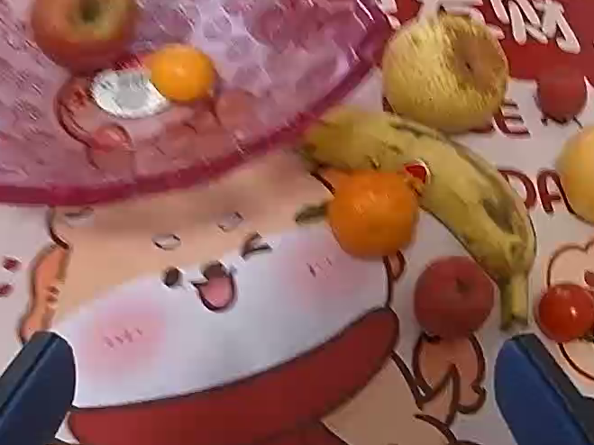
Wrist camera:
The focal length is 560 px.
### If the robot visits the red fruit at (563,308) first and then the small orange at (373,210), which way does it travel between them, right or left?
Left

### If the red fruit at (563,308) is going to bump into the small orange at (373,210) by moving sideways, it has to move which way in the picture, right or left?
Left

### Held up at the same distance, which would hide a larger area of the wall behind it, the apple at (83,15) or the red fruit at (563,308)?
The apple

### To hold on to the apple at (83,15) for as long as possible while panning, which way should the camera go, left or right?
Left

### If the apple at (83,15) were used as a stand-in for the size of the red fruit at (563,308), would that overestimate or underestimate the size of the red fruit at (563,308)?
Overestimate

